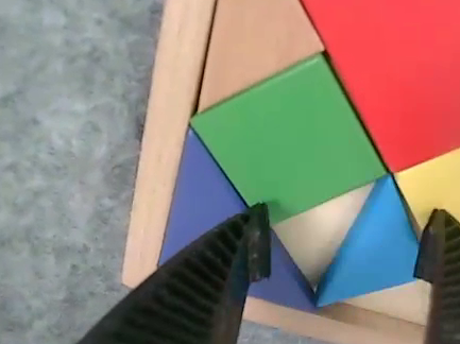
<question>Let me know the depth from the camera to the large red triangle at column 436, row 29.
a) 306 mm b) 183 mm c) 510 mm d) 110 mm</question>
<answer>d</answer>
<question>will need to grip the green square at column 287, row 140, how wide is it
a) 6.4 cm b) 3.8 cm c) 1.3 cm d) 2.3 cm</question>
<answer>b</answer>
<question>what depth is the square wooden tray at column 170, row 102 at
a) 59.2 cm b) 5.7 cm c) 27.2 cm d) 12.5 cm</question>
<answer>d</answer>
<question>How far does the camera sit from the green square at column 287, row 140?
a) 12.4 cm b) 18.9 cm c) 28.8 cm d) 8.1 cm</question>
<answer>a</answer>
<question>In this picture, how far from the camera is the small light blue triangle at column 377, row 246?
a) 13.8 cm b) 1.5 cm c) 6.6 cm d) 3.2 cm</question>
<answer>a</answer>
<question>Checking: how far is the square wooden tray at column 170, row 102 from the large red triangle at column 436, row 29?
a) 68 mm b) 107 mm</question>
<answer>a</answer>
